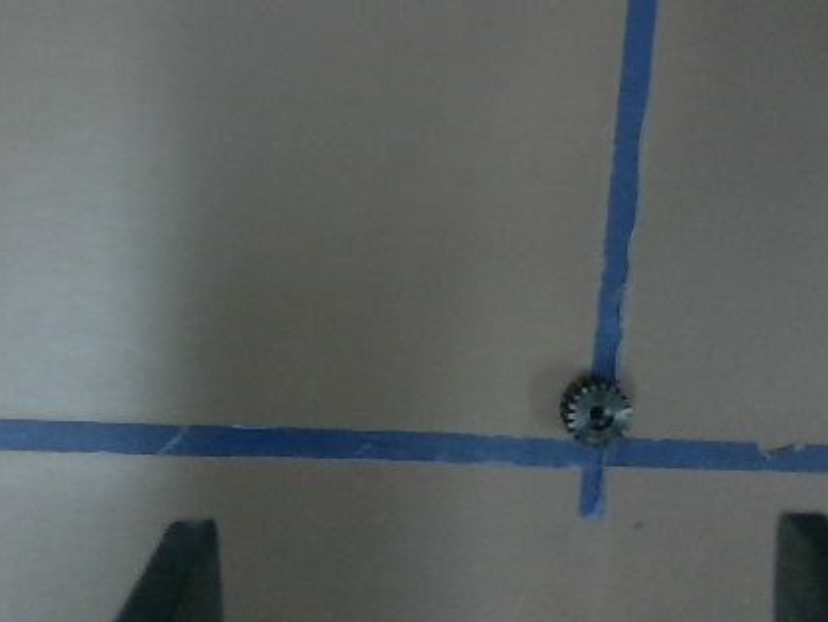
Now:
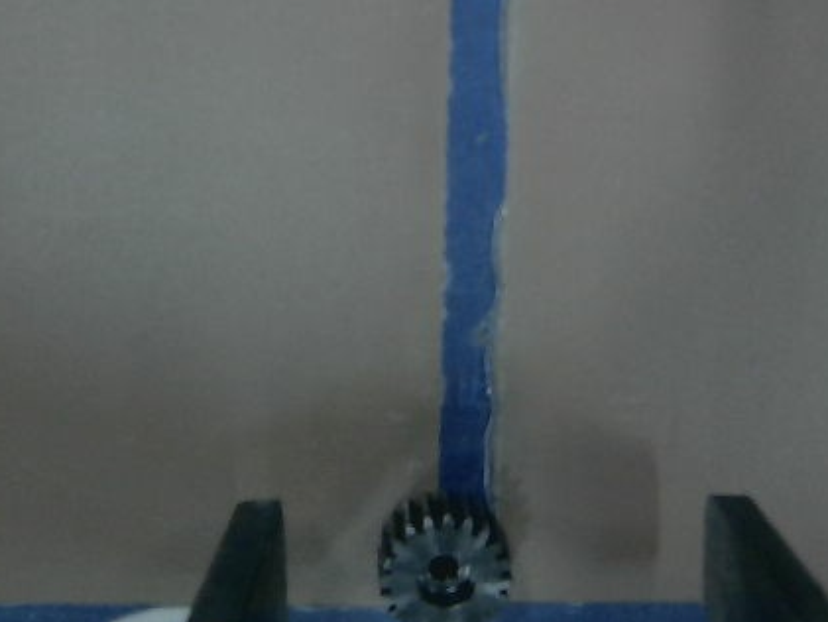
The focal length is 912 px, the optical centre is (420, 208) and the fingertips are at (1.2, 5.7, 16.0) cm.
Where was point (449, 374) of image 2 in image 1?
[600, 316]
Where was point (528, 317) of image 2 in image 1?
[643, 290]
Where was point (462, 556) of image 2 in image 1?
[606, 403]
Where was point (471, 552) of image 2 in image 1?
[611, 404]
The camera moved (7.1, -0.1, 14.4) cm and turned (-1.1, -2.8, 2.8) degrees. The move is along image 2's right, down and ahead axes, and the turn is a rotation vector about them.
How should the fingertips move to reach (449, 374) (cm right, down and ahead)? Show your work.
Same point in image 1: (600, 316)
Lens distortion: small
Corrected for the turn = (600, 316) rotated by (1.1, 2.8, -2.8) degrees = (651, 289)
Shift in x = 651 − 449 = 202 px
Pixels from centre = 651 − 420 = 231 px
Depth = (focal length × move right − pixels from centre × move ahead) ÷ shift = (912 × 7.1 − 231 × 14.4) ÷ 202 = (6475.2 − 3326.4) ÷ 202 = 3148.8 ÷ 202 = 15.6 cm
Right of the camera = (x − centre x) × depth ÷ focal length = (449 − 420) × 15.6 ÷ 912 = 0.5 cm
Down from the camera = (y − centre y) × depth ÷ focal length = (374 − 208) × 15.6 ÷ 912 = 2.8 cm
Offset = (right, down, depth) − fingertips = (0.5, 2.8, 15.6) − (1.2, 5.7, 16.0) = (-0.7, -2.9, -0.4) cm
If I closed now, would that point be between the fingertips? no
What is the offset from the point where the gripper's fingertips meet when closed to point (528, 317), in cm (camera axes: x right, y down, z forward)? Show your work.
Same point in image 1: (643, 290)
Lens distortion: small
Corrected for the turn = (643, 290) rotated by (1.1, 2.8, -2.8) degrees = (694, 261)
Shift in x = 694 − 528 = 166 px
Pixels from centre = 694 − 420 = 274 px
Depth = (focal length × move right − pixels from centre × move ahead) ÷ shift = (912 × 7.1 − 274 × 14.4) ÷ 166 = (6475.2 − 3945.6) ÷ 166 = 2529.6 ÷ 166 = 15.2 cm
Right of the camera = (x − centre x) × depth ÷ focal length = (528 − 420) × 15.2 ÷ 912 = 1.8 cm
Down from the camera = (y − centre y) × depth ÷ focal length = (317 − 208) × 15.2 ÷ 912 = 1.8 cm
Offset = (right, down, depth) − fingertips = (1.8, 1.8, 15.2) − (1.2, 5.7, 16.0) = (0.6, -3.9, -0.8) cm
If I closed now, would that point be between the fingertips? no
